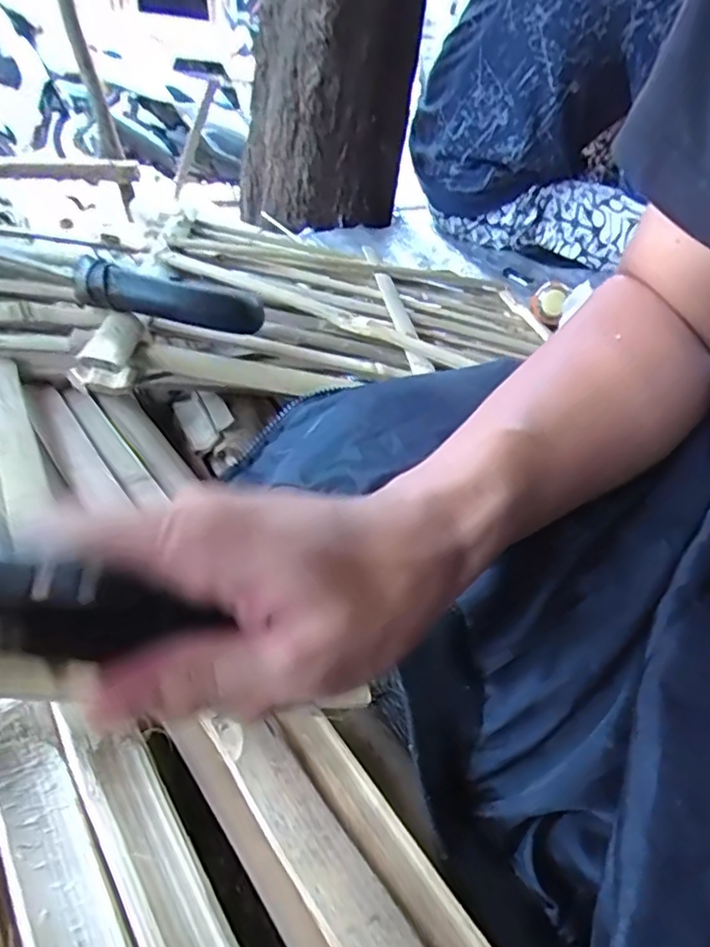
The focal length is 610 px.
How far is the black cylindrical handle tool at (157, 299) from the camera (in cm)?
48.8
